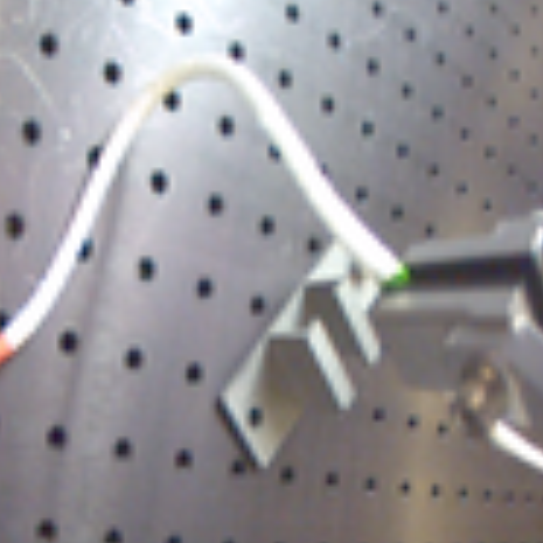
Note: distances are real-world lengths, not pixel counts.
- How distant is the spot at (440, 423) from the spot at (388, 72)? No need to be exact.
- That's roughly 14 cm.
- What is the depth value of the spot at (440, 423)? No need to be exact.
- I'd estimate 31 cm.
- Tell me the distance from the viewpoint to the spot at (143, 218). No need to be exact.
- I'd estimate 22 cm.
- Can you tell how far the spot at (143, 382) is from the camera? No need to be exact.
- Close to 21 cm.
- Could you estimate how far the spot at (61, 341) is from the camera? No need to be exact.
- Around 21 cm.
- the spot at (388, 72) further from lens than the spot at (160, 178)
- yes
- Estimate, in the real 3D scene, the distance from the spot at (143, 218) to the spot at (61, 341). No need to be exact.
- Around 4 cm.
